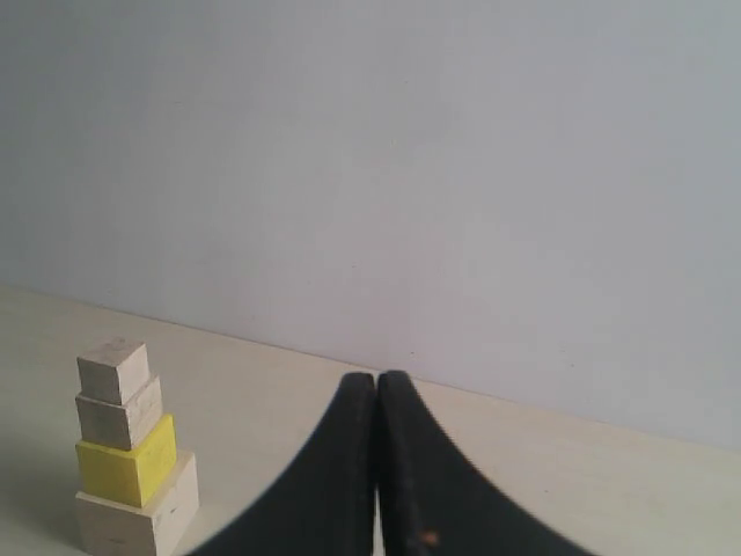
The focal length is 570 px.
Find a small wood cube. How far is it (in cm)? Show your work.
Location: (114, 370)
Opposite edges: (109, 341), (119, 403)
Span in pixels = √((119 - 109)² + (403 - 341)²) = 63 px
True span ≈ 5.3 cm
Depth = focal length × true span / span in pixels = 570 × 5.3 / 63 = 48.0 cm
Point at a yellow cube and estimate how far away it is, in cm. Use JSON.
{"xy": [119, 475], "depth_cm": 50.7}
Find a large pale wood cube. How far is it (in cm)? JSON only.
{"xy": [117, 529], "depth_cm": 53.4}
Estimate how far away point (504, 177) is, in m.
0.665
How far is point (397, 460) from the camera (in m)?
0.083
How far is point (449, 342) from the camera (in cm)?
77.9
